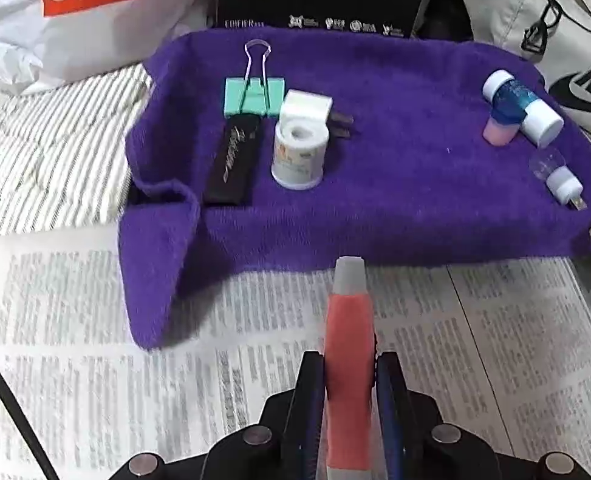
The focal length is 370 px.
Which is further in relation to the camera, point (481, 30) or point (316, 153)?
point (481, 30)

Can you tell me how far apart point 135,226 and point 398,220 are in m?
0.115

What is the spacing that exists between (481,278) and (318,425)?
143mm

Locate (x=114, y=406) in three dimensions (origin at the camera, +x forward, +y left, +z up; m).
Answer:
(0.137, 0.081, -0.069)

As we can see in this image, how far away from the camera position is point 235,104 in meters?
0.245

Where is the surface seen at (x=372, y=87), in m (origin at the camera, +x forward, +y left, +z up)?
(0.288, -0.060, 0.129)

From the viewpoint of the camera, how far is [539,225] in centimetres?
17.1

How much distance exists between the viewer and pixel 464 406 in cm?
14.5

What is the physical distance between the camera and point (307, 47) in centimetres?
28.3

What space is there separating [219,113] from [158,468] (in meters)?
0.232

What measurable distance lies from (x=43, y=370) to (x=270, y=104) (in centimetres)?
21.3

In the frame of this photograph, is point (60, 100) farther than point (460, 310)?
Yes

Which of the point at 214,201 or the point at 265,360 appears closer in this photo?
the point at 265,360

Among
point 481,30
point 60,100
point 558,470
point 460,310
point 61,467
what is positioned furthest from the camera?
point 481,30

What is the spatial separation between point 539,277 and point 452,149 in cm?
11.1

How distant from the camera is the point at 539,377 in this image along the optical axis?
0.153 metres

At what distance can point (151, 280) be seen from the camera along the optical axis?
0.143 m

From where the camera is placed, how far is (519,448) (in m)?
0.130

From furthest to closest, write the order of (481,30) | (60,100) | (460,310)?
(481,30), (60,100), (460,310)

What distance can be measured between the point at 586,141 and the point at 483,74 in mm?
116

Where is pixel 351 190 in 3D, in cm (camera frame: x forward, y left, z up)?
(21.3, -3.2, 2.9)

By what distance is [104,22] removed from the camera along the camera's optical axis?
24.1 centimetres

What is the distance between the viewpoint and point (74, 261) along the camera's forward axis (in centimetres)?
17.6
